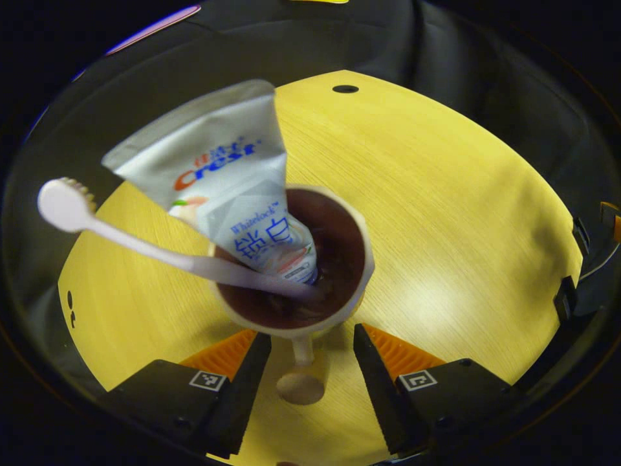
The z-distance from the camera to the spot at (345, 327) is 6.4 inches.
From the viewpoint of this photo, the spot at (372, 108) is 11.1 inches away.
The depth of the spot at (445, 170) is 8.5 inches.
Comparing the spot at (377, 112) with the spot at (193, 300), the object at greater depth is the spot at (377, 112).
